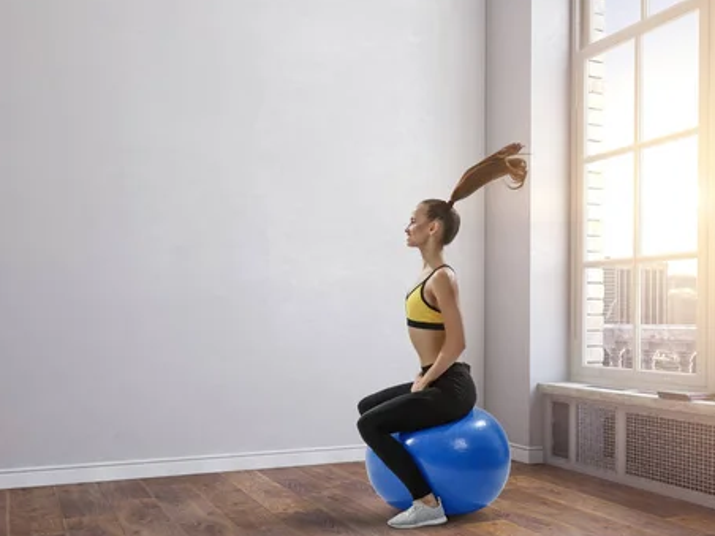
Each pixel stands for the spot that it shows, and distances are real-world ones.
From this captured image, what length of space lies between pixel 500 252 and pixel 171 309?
1853 millimetres

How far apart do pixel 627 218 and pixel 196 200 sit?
214 centimetres

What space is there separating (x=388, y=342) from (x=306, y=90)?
1427 millimetres

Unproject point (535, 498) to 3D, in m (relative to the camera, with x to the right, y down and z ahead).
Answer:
(0.76, 0.99, 3.67)

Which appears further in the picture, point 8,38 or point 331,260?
point 331,260

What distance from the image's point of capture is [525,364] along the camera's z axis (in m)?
4.55

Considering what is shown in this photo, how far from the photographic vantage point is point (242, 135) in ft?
14.3

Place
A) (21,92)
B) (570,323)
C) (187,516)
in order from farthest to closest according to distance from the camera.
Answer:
(570,323) > (21,92) > (187,516)

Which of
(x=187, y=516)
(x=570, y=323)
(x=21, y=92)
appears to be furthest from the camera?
(x=570, y=323)

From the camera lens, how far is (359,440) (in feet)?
15.0

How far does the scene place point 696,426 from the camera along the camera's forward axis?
3.64 meters

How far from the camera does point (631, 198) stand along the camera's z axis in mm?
4247

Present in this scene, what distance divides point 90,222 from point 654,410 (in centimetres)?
272

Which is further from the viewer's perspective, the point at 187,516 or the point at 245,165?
the point at 245,165

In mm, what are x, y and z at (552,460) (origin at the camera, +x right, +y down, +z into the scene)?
(1019, 1009, 4501)

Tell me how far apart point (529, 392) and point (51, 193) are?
2.62 m

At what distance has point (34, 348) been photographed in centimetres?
386

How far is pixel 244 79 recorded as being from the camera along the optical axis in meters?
4.36

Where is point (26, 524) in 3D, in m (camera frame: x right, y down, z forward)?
(-1.25, 0.97, 3.14)

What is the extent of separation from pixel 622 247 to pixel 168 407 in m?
2.38

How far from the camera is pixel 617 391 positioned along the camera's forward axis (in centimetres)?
408

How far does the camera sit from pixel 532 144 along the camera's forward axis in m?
4.59
